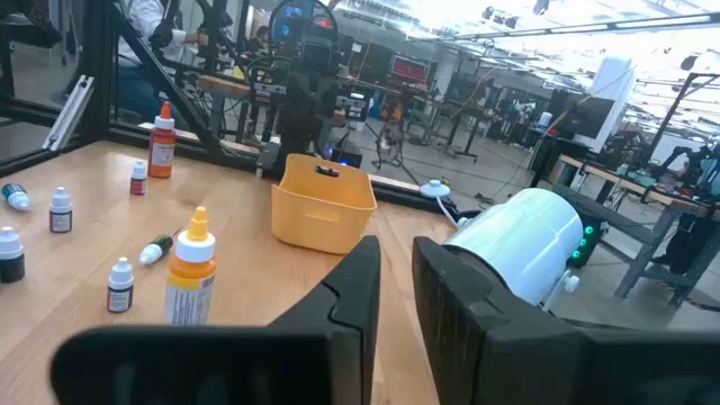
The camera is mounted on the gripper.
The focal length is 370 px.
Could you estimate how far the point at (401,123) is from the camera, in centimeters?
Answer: Roughly 441 centimeters.
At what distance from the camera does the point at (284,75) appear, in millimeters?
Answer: Maybe 561 millimeters.
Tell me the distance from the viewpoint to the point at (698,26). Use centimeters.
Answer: Depth: 360 centimeters.
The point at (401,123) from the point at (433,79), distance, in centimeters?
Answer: Best guess: 63 centimeters.
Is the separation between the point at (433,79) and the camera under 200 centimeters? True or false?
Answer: False.
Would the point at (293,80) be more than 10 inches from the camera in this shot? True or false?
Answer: True.
